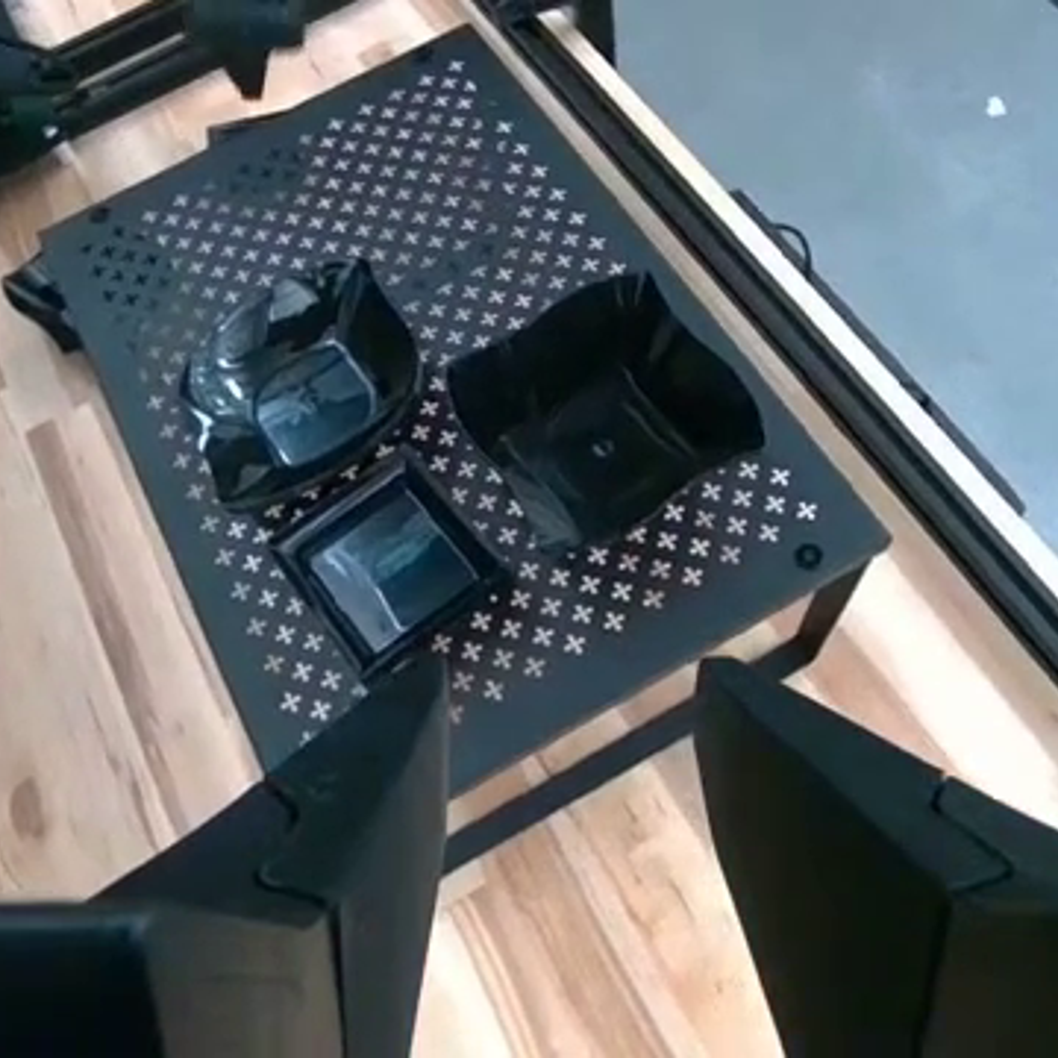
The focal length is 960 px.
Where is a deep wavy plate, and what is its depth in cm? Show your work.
Pixel: (601, 427)
Edges: (497, 473), (705, 345)
Size in pixels = √((705 − 497)² + (473 − 345)²) = 244 px
True size ≈ 8.5 cm
Distance = focal length × true size ÷ size in pixels = 960 × 8.5 ÷ 244 = 33.4 cm
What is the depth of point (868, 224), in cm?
159.8
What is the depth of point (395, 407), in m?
0.347
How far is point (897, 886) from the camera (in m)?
0.063
